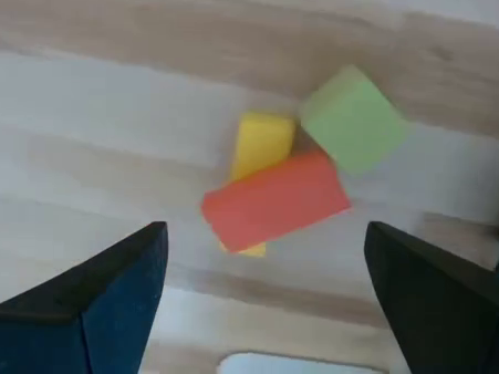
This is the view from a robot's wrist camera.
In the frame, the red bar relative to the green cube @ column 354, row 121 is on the left.
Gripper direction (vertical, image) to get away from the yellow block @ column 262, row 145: down.
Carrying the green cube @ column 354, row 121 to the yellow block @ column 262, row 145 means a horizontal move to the left in the frame.
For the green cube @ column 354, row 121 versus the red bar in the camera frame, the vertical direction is up.
